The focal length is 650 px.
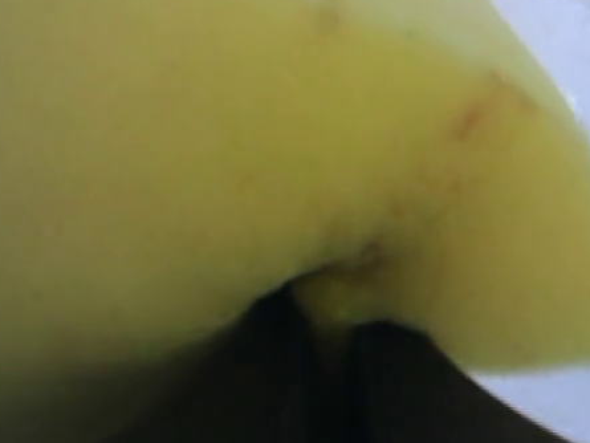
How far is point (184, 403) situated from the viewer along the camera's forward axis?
0.073m

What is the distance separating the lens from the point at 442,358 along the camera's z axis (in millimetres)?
84

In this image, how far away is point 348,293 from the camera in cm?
10.2

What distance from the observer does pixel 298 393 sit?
0.076m

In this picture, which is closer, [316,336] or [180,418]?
[180,418]

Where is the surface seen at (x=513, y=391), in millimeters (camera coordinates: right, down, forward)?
(53, 41, 160)

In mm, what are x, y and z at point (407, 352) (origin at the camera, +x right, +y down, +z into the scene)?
(14, 17, 85)

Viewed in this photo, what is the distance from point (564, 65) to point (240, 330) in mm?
82

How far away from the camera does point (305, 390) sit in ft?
0.261

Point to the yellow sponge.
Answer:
(228, 114)

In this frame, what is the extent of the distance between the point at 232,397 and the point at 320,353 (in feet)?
0.081

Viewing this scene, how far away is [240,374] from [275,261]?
1.12 inches

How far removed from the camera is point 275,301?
100 millimetres

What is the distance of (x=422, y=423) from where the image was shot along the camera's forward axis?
6.7cm

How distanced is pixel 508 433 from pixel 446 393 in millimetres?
10

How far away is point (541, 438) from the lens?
64mm

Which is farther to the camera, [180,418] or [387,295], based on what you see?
[387,295]
